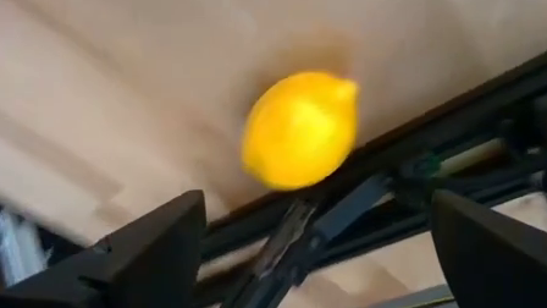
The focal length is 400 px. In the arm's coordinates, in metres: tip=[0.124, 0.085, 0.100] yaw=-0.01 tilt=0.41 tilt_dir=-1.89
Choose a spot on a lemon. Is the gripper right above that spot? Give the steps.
Lemon: pixel (300, 130)
Where the gripper would land: (339, 36)
Error right in the image ≈ -0.013 m
Error up in the image ≈ -0.024 m
Image right, in the arm's axes = (cos(yaw), sin(yaw)) = (cos(-0.01), sin(-0.01)) = (1.000, -0.010)
Image up, in the arm's axes = (-sin(yaw), cos(yaw)) = (0.010, 1.000)
Move = error right · image right + error up · image up = -0.013 · (1.000, -0.010) + (-0.024) · (0.010, 1.000) = (-0.013, -0.024) m
Target = tip + move = (0.124, 0.085) + (-0.013, -0.024) = (0.111, 0.061) m
Distance to move = √((-0.013)² + (-0.024)²) = 0.027 m
Lined up (within 0.02 m)? 0.027 ≥ 0.02, so no
